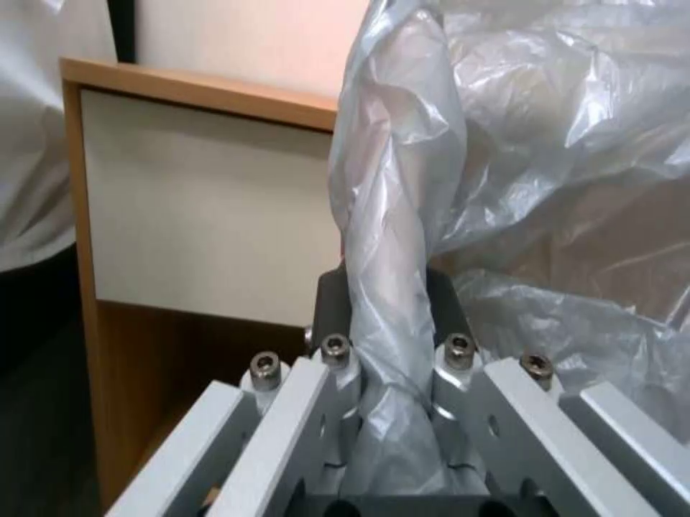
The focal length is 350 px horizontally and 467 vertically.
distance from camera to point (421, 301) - 10.3 cm
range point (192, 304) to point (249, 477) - 30.6 cm
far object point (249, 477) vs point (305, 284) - Point (305, 284)
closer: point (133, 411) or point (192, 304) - Point (192, 304)
